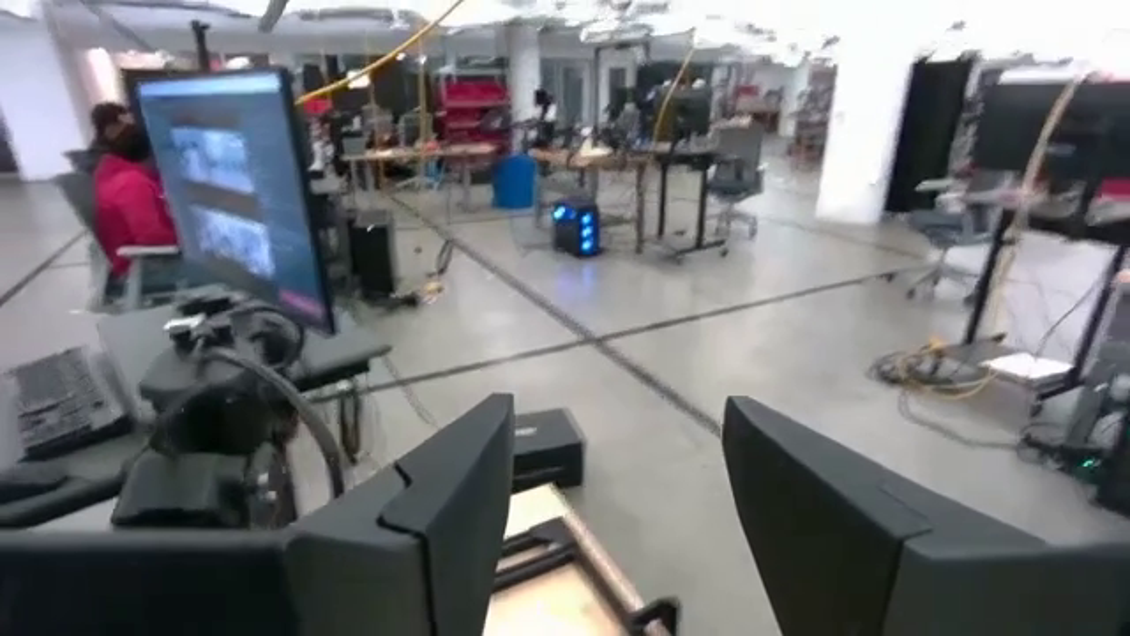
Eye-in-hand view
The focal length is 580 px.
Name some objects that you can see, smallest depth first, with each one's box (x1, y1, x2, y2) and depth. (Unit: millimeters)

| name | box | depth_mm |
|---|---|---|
| black computer monitor | [136, 69, 335, 334] | 1009 |
| black keyboard | [5, 348, 131, 459] | 1080 |
| black box | [512, 410, 584, 493] | 2219 |
| black computer monitor | [973, 71, 1130, 180] | 2516 |
| black computer tower | [350, 212, 399, 299] | 4171 |
| office chair | [906, 171, 1008, 299] | 4204 |
| black computer tower | [553, 198, 602, 258] | 5406 |
| office chair | [706, 122, 763, 238] | 5773 |
| office chair | [396, 110, 443, 189] | 5900 |
| blue trash bin | [493, 154, 537, 210] | 6529 |

